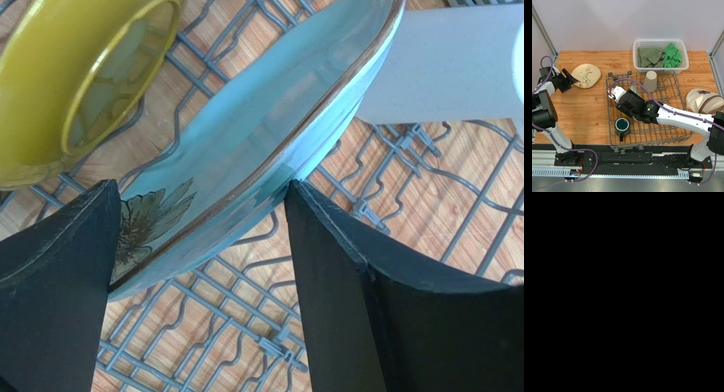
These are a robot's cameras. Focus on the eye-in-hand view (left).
the yellow-and-green plate seen at 85,47 lateral side vs the fingertips: Left
remaining end effector advance to the yellow-and-green plate seen at 85,47: 5 centimeters
